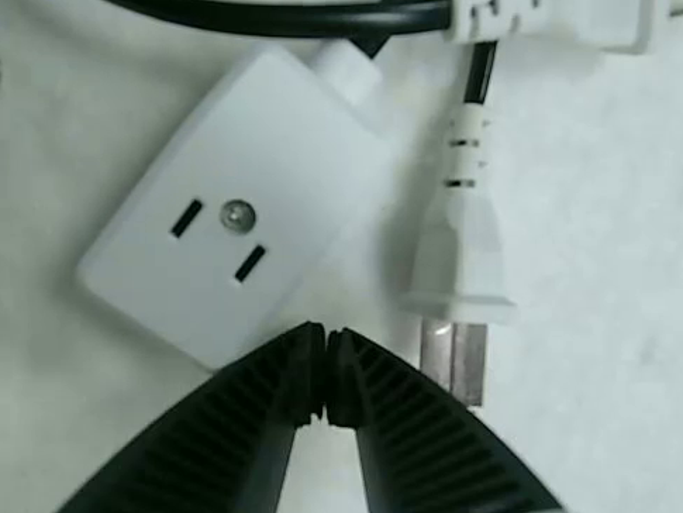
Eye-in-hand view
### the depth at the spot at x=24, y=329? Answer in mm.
123

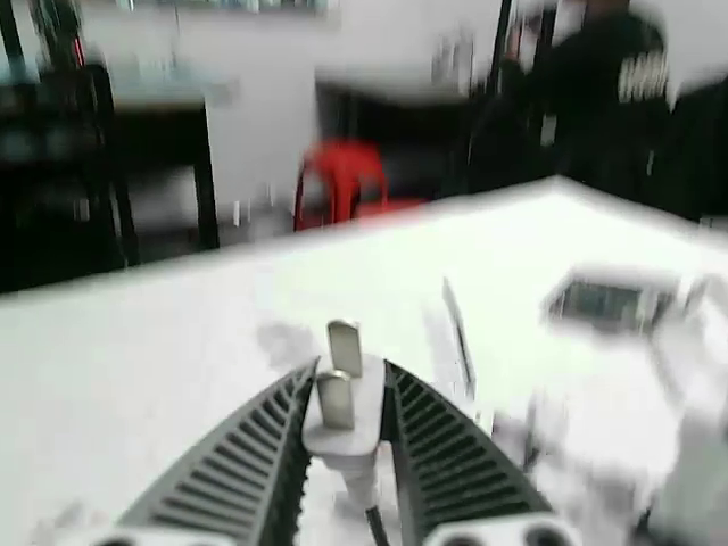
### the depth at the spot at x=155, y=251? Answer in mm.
1712

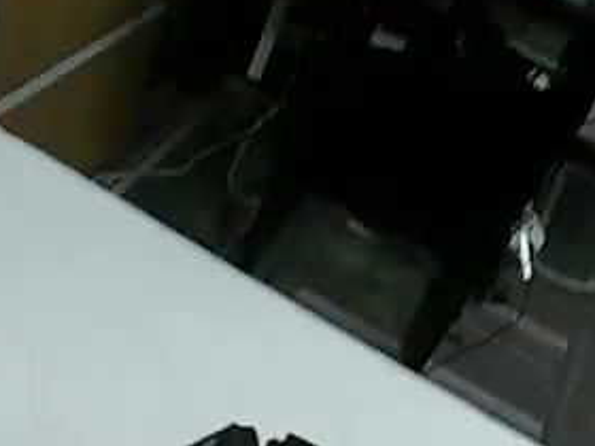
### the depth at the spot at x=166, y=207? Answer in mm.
1577

